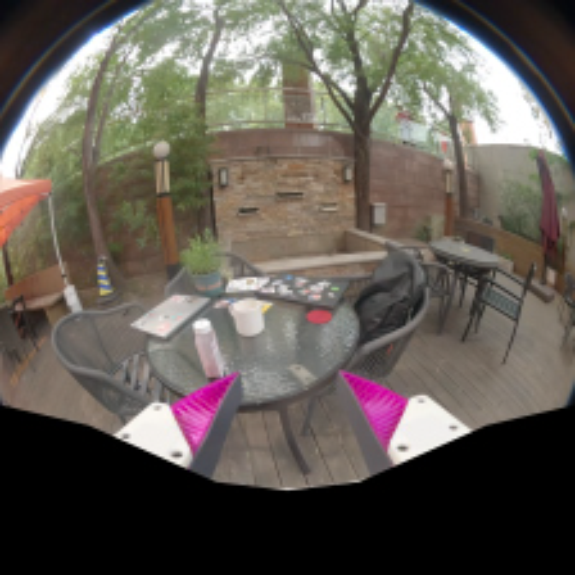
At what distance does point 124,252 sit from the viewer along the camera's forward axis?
2823 mm

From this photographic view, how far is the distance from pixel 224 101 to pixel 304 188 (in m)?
2.328

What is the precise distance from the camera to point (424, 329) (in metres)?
1.583

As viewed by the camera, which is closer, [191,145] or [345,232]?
[191,145]

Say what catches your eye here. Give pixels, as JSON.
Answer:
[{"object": "small pinkish bottle", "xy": [206, 345]}, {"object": "pale cup", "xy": [250, 317]}]

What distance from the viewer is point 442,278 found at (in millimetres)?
1689

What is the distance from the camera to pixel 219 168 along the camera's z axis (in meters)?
3.188

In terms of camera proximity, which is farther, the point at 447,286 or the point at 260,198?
the point at 260,198

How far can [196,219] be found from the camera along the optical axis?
3.338 m

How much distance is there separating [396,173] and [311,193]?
207.2 centimetres

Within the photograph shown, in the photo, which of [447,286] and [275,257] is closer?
[447,286]

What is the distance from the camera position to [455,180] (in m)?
3.958

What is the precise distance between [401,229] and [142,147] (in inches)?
207.64

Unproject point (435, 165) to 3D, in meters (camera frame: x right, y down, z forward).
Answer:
(3.700, -3.055, 4.107)

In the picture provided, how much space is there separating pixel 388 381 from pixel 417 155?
5.161 m

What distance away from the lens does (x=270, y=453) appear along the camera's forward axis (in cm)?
67.6

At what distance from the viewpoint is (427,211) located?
4.502 metres

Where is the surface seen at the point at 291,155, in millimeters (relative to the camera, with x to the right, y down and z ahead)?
(42, -2275, 3427)
